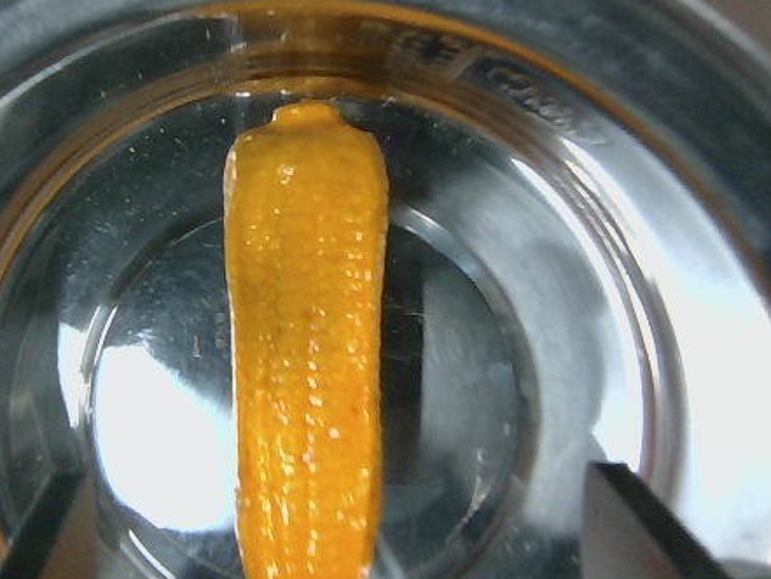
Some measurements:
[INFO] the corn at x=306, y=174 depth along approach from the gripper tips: 5.1 centimeters
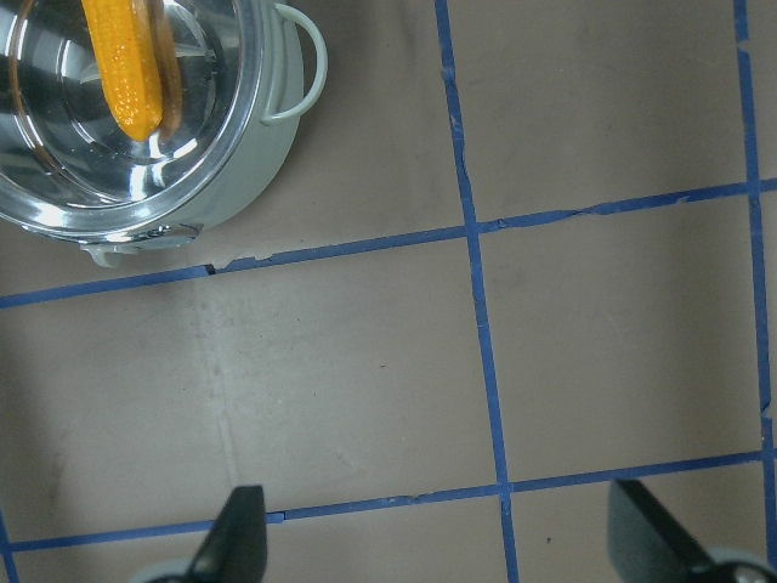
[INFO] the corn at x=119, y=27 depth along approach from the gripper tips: 24.6 centimeters
